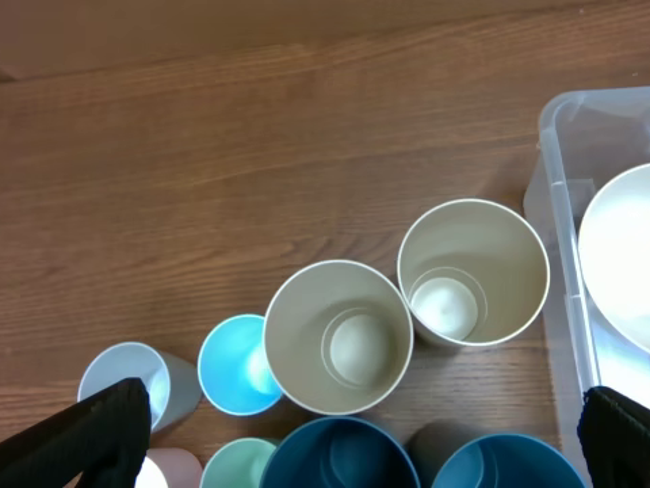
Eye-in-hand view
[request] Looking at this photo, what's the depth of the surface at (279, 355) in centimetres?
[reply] 27.8 cm
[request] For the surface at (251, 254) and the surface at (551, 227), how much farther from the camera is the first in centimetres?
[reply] 16.1 cm
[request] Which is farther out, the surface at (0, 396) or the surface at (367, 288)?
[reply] the surface at (0, 396)
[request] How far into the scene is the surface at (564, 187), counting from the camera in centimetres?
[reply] 29.4 cm
